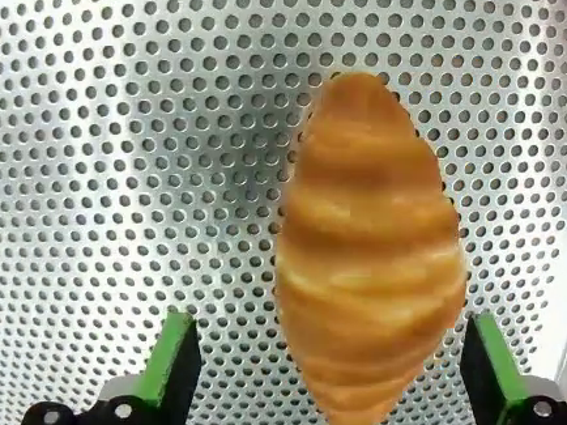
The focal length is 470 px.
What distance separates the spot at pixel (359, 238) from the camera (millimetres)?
140mm.

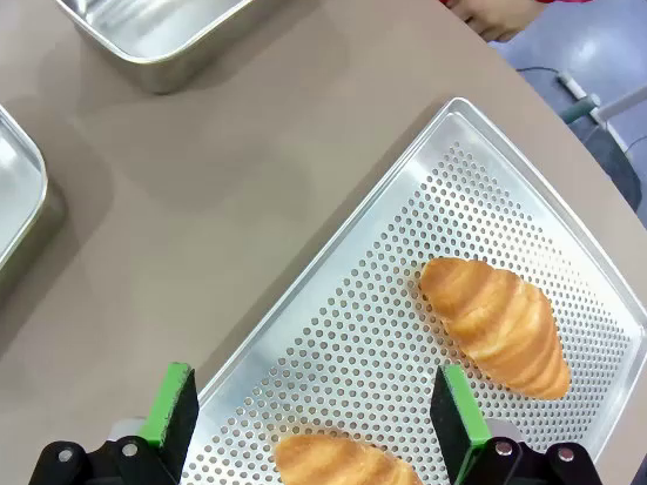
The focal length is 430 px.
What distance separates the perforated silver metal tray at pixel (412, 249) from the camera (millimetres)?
285mm.

